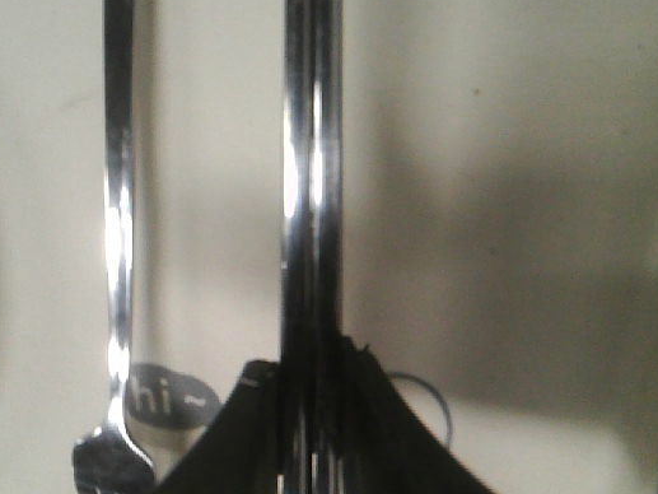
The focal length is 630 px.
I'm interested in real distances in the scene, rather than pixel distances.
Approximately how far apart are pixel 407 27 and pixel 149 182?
2.75 inches

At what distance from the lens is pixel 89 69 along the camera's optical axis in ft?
0.477

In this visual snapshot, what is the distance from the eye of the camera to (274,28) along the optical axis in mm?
134

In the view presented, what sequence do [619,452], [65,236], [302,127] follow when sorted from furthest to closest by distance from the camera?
[65,236] → [619,452] → [302,127]

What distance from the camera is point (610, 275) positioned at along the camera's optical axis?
0.131 m

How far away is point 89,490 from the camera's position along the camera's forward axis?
163mm

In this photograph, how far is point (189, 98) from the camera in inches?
5.60

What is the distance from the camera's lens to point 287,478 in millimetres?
105

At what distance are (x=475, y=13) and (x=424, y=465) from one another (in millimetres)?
87

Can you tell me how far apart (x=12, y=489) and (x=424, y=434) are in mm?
157

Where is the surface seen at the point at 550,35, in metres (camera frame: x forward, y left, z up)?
(0.122, -0.042, 0.041)

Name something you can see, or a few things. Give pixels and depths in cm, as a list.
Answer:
- small grey speech bubble (171, 399): 16.6 cm

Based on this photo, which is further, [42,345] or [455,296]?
[42,345]

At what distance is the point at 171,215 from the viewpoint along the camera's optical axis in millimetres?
151

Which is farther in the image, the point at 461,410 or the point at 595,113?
the point at 461,410

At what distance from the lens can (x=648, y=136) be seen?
0.123 metres

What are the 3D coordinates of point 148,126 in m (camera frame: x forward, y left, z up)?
(0.146, 0.043, 0.028)

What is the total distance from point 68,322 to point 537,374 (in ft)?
0.389
